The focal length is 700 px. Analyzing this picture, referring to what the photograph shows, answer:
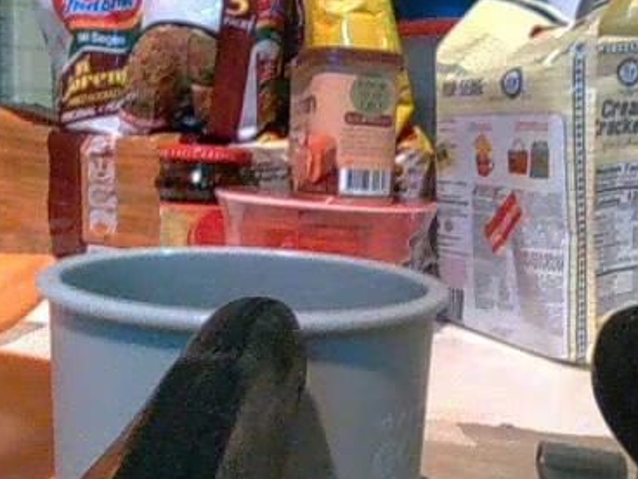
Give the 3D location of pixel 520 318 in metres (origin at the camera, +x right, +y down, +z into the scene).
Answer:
(0.119, 0.046, 0.398)

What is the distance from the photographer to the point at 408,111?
49.0 cm

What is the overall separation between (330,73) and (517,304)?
0.549 feet

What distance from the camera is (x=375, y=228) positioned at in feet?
1.213

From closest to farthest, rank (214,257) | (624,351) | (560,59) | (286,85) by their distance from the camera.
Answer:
(624,351)
(214,257)
(560,59)
(286,85)

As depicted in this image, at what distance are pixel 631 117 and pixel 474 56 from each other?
0.118m

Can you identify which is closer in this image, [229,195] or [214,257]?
[214,257]

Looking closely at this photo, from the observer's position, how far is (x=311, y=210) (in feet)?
1.205

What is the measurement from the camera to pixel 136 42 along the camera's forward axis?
1.690 feet

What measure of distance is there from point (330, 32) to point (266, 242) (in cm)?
17.8

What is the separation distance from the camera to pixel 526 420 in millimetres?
294

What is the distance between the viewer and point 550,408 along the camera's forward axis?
31.0cm

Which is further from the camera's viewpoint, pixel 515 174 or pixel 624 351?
pixel 515 174

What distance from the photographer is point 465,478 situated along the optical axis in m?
0.229

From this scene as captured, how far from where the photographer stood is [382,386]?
0.401ft

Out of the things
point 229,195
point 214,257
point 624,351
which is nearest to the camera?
point 624,351

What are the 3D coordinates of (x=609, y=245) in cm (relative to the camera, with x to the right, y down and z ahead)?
(15.9, 0.3, 36.8)

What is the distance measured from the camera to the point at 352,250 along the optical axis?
0.373m

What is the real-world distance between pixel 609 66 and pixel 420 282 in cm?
23.9

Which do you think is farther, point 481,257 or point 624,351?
point 481,257

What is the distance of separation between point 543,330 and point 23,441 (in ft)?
0.874

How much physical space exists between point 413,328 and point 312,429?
2.6 cm

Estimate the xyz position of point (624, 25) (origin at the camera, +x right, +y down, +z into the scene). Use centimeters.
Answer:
(15.5, -10.9, 34.3)
